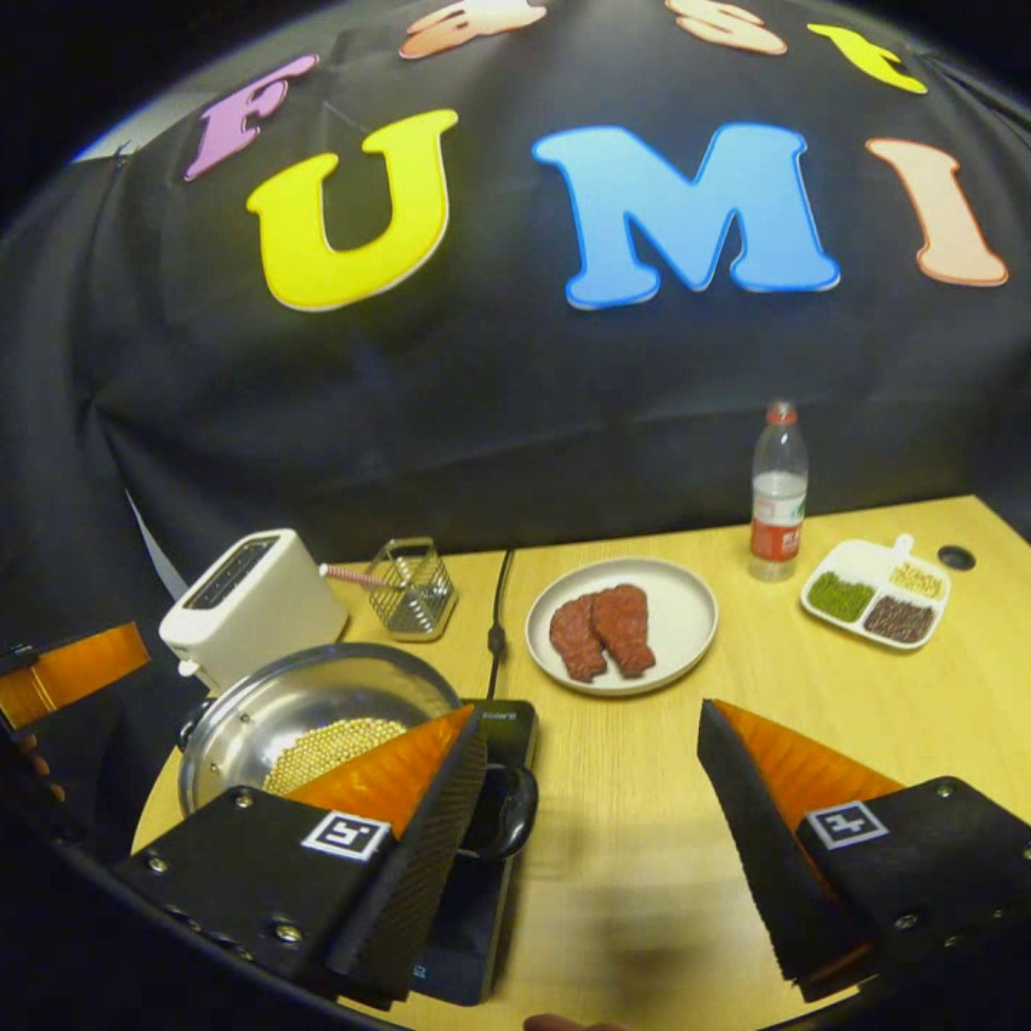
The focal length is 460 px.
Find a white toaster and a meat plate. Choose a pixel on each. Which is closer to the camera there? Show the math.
White toaster: at (255, 613), depth ~ 36.9 cm
Meat plate: at (682, 603), depth ~ 51.3 cm
Comparison: 36.9 < 51.3
Closer to the camera: white toaster
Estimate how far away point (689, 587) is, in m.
0.521
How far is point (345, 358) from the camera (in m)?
0.506
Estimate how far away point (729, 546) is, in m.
0.610
